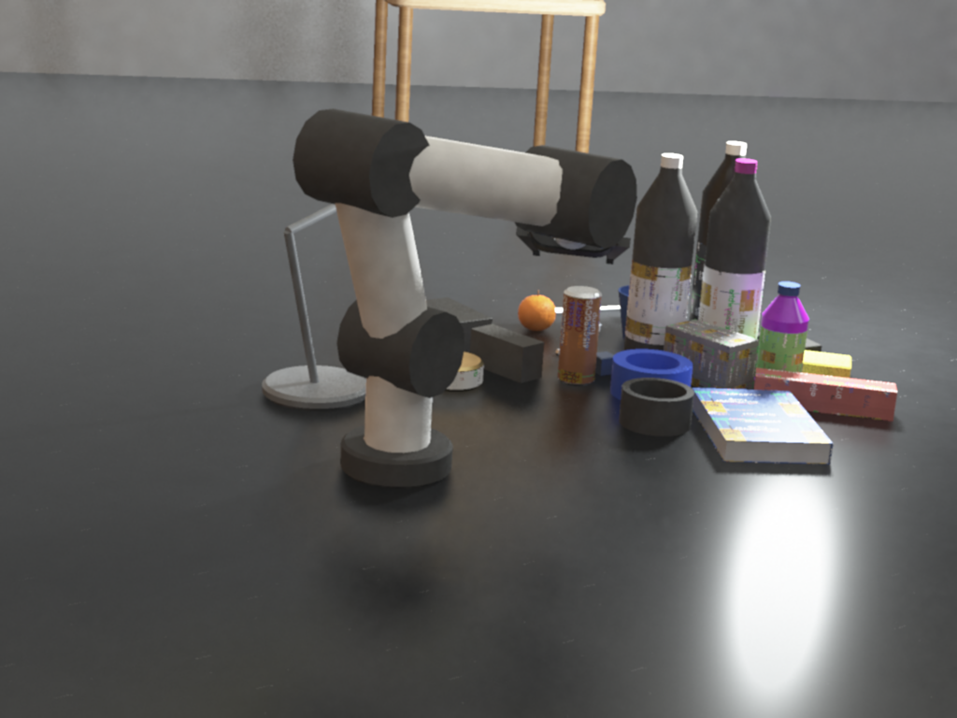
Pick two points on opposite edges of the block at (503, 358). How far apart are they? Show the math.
Actual size ~ 6.4 cm
Endpoints: (498, 374), (513, 332)
Size in pixels = sqrt((513 - 498)**2 + (374 - 332)**2) = 45 px
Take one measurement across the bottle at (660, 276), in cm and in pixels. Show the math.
Actual size ~ 28.3 cm
Endpoints: (654, 349), (672, 154)
Size in pixels = sqrt((672 - 654)**2 + (349 - 154)**2) = 196 px
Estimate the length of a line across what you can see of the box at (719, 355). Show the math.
Actual size ~ 13.4 cm
Endpoints: (664, 349), (756, 360)
Size in pixels = sqrt((756 - 664)**2 + (360 - 349)**2) = 93 px
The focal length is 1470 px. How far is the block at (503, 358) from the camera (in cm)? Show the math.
Depth = focal length * actual size / size in pixels = 1470 * 6.4 / 45 = 209.1 cm
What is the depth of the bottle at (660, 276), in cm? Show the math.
Depth = focal length * actual size / size in pixels = 1470 * 28.3 / 196 = 212.2 cm
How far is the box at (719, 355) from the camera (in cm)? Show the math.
Depth = focal length * actual size / size in pixels = 1470 * 13.4 / 93 = 211.8 cm
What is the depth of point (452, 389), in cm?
201.2
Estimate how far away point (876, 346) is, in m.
2.345
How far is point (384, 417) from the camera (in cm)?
168.4
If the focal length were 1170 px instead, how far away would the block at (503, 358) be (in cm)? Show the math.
Depth = focal length * actual size / size in pixels = 1170 * 6.4 / 45 = 166.4 cm
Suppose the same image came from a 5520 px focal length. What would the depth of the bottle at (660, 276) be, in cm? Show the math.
Depth = focal length * actual size / size in pixels = 5520 * 28.3 / 196 = 797.0 cm
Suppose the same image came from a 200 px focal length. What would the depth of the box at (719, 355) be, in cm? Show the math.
Depth = focal length * actual size / size in pixels = 200 * 13.4 / 93 = 28.8 cm
